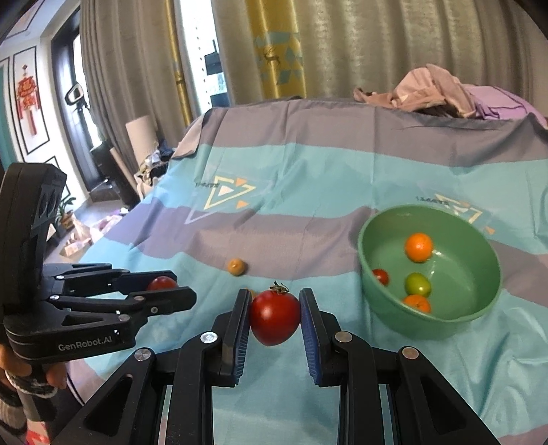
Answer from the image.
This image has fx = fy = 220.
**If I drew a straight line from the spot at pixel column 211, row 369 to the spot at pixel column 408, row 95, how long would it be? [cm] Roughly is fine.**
~69cm

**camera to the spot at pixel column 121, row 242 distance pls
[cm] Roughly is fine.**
~44cm

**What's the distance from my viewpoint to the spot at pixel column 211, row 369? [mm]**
~62mm

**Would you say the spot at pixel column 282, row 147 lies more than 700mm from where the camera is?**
No

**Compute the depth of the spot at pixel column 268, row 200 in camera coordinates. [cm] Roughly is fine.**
~50cm

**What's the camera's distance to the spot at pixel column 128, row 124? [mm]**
~955mm

